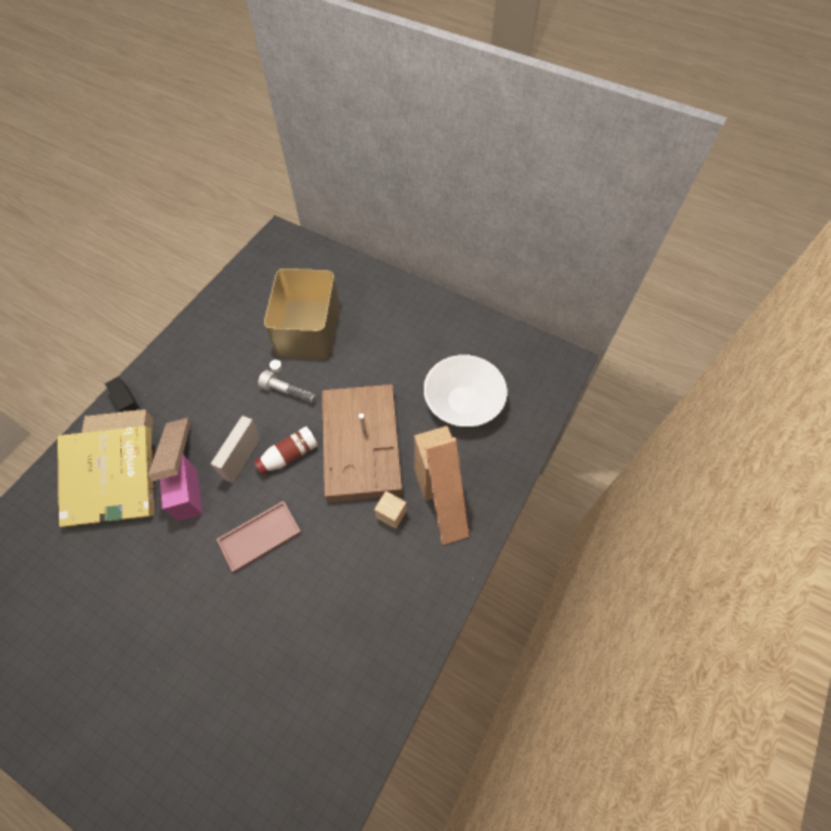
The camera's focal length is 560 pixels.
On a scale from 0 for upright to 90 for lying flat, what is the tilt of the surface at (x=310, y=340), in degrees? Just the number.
0
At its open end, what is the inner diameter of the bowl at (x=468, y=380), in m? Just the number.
0.152
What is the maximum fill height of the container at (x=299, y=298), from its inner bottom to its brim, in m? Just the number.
0.099
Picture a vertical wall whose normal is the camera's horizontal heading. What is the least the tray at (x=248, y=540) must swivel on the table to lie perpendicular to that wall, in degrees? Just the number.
58
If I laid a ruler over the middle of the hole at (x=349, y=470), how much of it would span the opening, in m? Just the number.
0.023
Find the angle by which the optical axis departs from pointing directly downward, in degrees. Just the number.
28
